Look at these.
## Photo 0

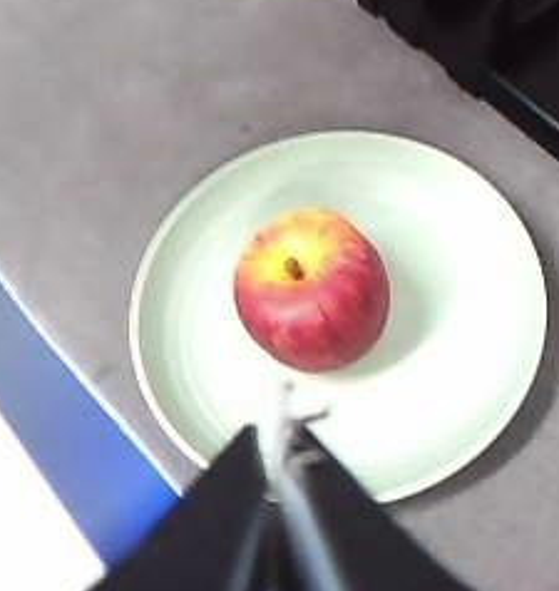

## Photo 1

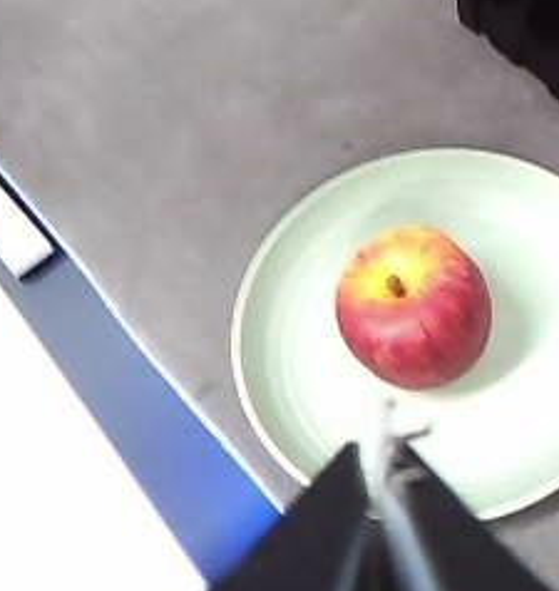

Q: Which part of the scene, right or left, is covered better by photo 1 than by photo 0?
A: Left.
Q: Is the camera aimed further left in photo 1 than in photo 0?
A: Yes.
